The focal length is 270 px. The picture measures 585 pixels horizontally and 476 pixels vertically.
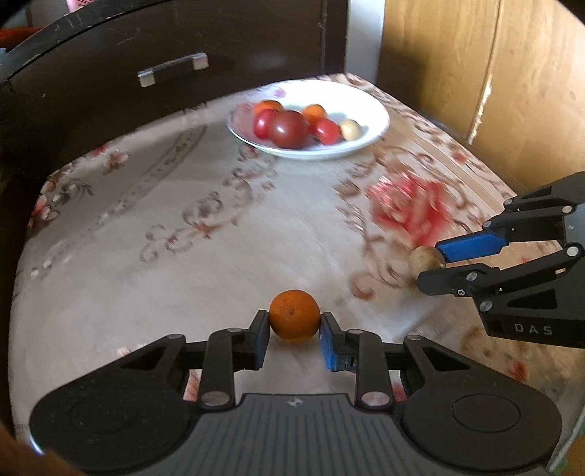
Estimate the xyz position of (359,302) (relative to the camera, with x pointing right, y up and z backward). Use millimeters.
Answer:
(46, -34, -186)

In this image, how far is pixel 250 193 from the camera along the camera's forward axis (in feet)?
0.820

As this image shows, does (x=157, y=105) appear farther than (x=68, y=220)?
Yes

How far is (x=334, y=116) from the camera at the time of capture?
31.6 centimetres

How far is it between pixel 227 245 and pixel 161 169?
0.145 metres

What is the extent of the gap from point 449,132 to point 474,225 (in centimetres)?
64.0

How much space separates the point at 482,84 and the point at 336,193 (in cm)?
65.2

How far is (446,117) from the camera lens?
0.656 m

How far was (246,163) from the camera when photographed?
0.909 feet

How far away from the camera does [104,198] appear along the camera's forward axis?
25.2 centimetres

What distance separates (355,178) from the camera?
0.257 metres

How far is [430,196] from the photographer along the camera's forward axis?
0.794ft

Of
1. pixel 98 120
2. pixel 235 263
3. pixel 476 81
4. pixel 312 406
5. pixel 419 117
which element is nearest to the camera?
pixel 312 406

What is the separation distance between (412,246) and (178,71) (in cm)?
33.8

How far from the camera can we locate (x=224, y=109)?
32.9cm

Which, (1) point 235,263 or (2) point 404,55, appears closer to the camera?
(1) point 235,263

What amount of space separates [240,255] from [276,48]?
316 mm

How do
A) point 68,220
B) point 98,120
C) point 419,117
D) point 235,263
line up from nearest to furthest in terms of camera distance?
1. point 235,263
2. point 68,220
3. point 98,120
4. point 419,117

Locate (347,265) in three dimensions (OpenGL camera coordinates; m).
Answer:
(0.040, -0.009, -0.203)

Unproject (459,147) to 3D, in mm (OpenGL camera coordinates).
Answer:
(219, 141, -292)

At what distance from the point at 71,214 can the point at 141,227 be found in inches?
4.82

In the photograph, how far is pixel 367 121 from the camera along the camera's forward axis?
0.290 metres
